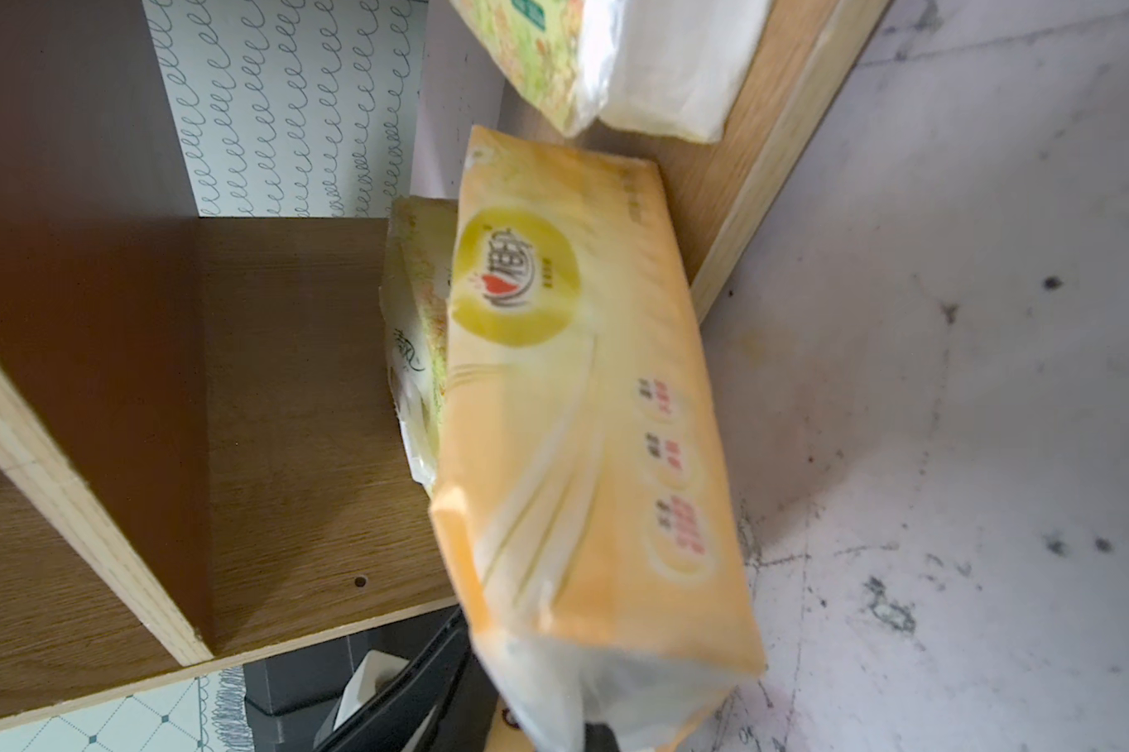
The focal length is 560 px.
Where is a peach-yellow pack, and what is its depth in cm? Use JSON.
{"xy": [585, 531], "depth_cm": 9.3}
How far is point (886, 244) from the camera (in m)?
0.118
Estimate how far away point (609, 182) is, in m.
0.145
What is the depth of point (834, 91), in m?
0.115
